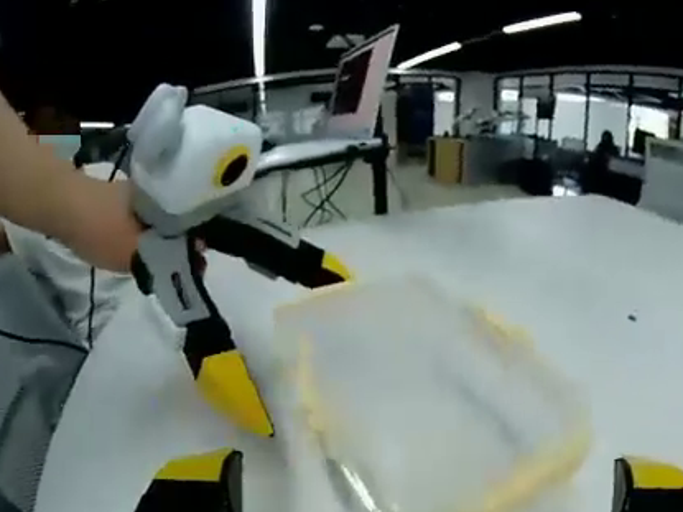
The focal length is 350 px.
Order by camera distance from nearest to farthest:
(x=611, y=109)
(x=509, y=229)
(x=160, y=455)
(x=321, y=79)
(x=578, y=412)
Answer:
(x=578, y=412), (x=160, y=455), (x=509, y=229), (x=611, y=109), (x=321, y=79)

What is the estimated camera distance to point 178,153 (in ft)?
0.575

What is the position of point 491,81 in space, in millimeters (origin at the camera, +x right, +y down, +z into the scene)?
(2424, -3202, 5228)

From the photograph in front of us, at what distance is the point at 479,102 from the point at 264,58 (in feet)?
12.489

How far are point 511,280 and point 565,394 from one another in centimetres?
19.4

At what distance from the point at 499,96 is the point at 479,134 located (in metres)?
1.163

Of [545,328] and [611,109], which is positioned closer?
[545,328]

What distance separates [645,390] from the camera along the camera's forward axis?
17.2 centimetres

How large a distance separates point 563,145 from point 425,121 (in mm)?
2252

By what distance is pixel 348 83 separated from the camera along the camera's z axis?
794mm

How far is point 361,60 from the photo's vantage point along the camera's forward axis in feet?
2.382

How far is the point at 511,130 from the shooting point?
15.813ft

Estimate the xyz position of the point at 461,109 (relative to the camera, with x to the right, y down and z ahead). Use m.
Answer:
(1.962, -2.652, 5.522)

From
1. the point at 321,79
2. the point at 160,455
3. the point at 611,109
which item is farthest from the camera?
the point at 321,79

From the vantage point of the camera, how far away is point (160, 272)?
0.604ft

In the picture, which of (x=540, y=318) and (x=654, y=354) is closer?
(x=654, y=354)

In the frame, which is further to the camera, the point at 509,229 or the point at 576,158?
the point at 576,158

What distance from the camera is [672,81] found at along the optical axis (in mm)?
2896

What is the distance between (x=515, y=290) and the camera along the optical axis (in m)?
0.347

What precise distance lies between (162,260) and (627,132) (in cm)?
559.6

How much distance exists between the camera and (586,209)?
26.10 inches

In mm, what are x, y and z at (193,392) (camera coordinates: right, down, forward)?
(-130, 107, 260)

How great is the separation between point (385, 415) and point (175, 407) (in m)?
0.173
